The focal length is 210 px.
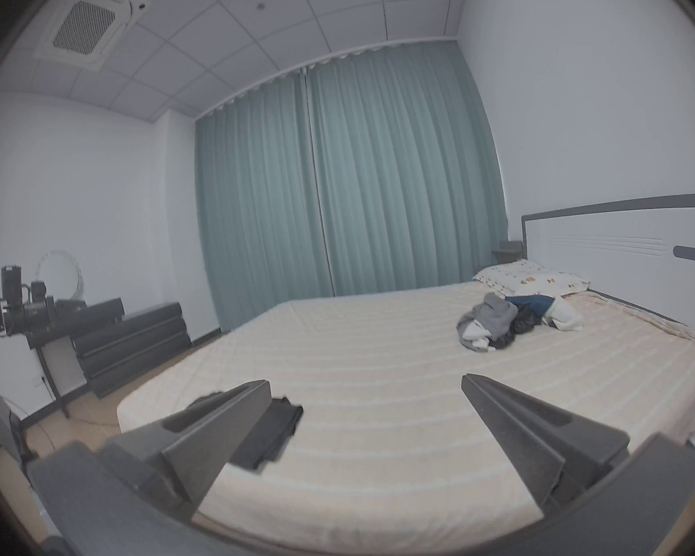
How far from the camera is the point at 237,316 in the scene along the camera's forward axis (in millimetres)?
2384

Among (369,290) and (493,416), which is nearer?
(493,416)

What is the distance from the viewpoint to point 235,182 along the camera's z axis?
208.5cm

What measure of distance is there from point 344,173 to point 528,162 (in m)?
1.512

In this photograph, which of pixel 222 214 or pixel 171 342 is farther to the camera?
pixel 222 214

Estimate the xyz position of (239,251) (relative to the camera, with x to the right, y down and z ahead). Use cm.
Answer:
(-120.8, -29.5, 221.3)

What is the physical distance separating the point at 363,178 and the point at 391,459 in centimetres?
191.8

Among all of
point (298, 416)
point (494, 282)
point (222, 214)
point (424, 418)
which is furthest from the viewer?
point (222, 214)

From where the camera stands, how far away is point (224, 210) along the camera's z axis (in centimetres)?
217.5

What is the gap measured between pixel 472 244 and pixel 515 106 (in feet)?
3.896

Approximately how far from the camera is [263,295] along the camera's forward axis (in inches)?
88.21

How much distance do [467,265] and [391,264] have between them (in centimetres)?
70.9

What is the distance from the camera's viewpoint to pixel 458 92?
1410 mm

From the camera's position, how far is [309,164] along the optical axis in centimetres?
186.8

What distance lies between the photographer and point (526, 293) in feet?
2.608

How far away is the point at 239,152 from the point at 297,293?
172.4cm

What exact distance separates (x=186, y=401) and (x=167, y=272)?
2.130m

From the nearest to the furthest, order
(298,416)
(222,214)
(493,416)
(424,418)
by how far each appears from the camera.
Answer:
(493,416) → (424,418) → (298,416) → (222,214)

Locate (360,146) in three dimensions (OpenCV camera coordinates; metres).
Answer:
(0.109, -1.200, 1.729)

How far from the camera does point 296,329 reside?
1.078 meters

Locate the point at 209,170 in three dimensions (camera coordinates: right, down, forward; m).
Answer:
(-1.691, -1.293, 2.142)

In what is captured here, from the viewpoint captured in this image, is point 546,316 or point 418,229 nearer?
point 546,316

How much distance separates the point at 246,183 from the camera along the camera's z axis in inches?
81.02
